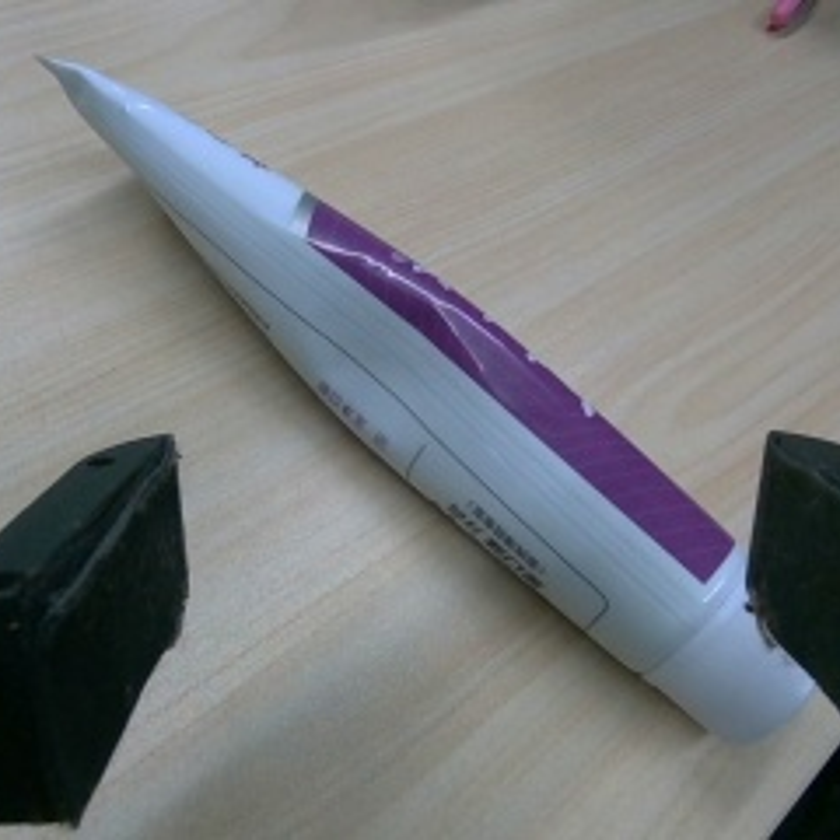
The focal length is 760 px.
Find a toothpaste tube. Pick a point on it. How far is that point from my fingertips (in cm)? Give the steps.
Where the fingertips would meet: pixel (474, 470), depth ≈ 11.4 cm
Toothpaste tube: pixel (439, 383), depth ≈ 14.1 cm
Ahead = object depth - fingertip depth = 14.1 - 11.4 = 2.7 cm
Right of the fingertips ≈ -0.4 cm
Down from the fingertips ≈ -1.4 cm
Distance = sqrt(ahead^2 + right^2 + down^2) = sqrt(2.7^2 + (-0.4)^2 + (-1.4)^2) = 3.1 cm
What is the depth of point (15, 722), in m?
0.06
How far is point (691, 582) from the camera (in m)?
0.13
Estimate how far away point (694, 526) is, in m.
0.13
